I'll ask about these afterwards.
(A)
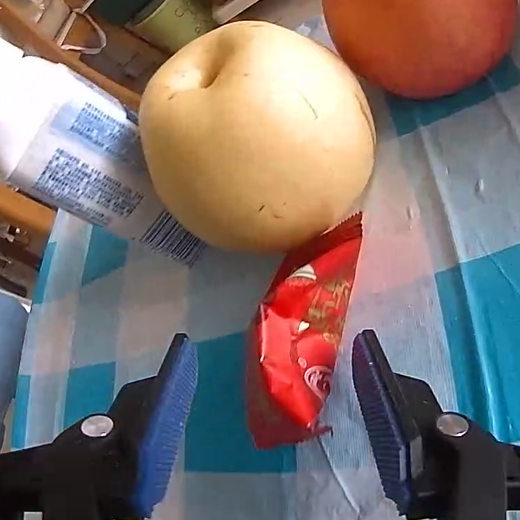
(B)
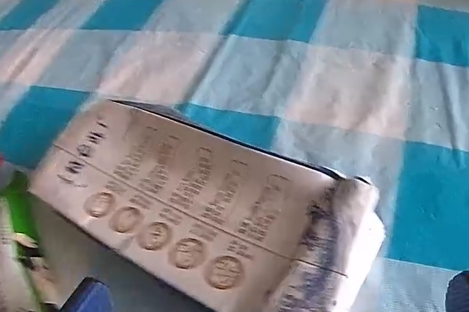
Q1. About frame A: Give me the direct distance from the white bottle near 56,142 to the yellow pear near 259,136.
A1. Somewhere around 7.8 centimetres.

